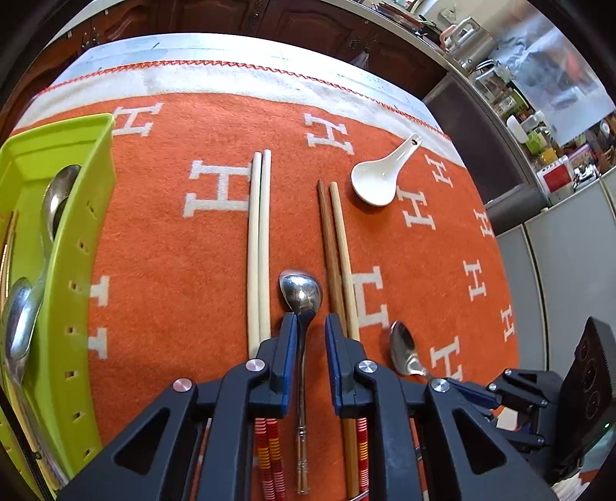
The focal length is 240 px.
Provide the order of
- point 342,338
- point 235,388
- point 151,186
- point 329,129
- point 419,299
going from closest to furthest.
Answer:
point 235,388
point 342,338
point 151,186
point 419,299
point 329,129

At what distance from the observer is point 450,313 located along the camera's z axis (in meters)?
0.18

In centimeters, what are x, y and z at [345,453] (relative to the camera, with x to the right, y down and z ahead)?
(2.4, 12.0, 11.1)

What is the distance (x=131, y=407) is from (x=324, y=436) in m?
0.11

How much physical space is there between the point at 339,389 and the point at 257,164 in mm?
140

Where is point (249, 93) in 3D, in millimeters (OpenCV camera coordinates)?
(-53, -158, 176)

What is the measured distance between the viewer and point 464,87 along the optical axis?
55.4 cm

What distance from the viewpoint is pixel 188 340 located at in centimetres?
10.4

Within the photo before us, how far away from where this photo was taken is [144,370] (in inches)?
3.50

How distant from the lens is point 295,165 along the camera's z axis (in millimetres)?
166

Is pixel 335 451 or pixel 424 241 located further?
pixel 424 241

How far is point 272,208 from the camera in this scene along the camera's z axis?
0.15 m

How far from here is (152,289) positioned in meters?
0.10

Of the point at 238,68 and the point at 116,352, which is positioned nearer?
the point at 116,352

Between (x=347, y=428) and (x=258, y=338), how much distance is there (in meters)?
0.08

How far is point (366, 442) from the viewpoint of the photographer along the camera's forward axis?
113mm

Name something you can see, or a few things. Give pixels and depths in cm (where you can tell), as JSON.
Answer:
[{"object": "lime-green tray", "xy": [57, 270]}, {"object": "all-metal spoon", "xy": [302, 292], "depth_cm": 13.0}]

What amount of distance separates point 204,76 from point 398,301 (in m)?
0.27
